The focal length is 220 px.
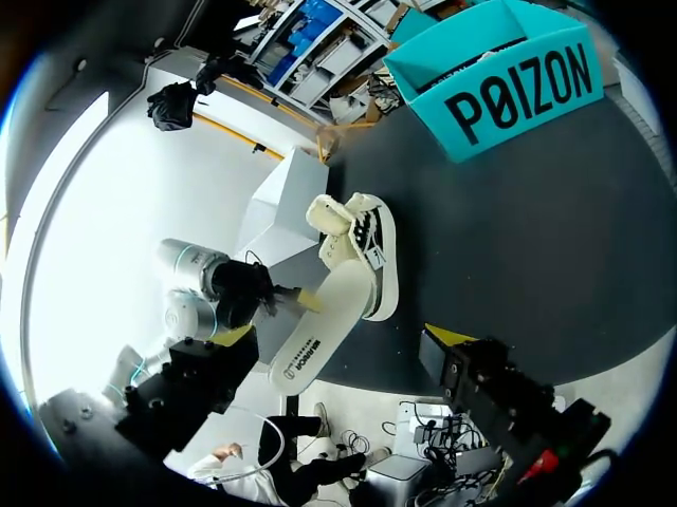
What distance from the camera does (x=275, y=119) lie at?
1963 mm

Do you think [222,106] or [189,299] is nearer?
[189,299]

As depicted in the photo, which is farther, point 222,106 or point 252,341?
point 222,106

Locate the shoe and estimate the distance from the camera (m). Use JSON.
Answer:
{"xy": [365, 248], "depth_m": 0.348}

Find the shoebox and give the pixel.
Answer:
[508, 85]

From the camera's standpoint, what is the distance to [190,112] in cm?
100.0

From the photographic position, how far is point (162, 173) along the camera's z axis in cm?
131.7

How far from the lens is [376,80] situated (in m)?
1.44

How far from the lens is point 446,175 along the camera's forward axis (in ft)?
1.15

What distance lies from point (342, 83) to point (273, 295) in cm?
270.4

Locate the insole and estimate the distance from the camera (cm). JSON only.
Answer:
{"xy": [317, 338], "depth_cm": 29.3}

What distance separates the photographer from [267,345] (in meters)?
0.66

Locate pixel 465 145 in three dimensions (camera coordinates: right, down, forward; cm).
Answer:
(20.9, -17.7, 29.7)

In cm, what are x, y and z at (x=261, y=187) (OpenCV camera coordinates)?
(-31.5, -25.8, 83.1)

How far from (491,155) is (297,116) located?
84.60 inches

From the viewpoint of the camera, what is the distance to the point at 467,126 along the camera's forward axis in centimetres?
26.2

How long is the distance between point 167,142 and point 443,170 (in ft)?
7.14

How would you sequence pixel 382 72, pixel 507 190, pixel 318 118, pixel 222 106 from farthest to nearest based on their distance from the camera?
pixel 318 118 > pixel 222 106 > pixel 382 72 > pixel 507 190

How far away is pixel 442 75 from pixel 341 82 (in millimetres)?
2310

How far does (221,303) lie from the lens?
29.7 cm
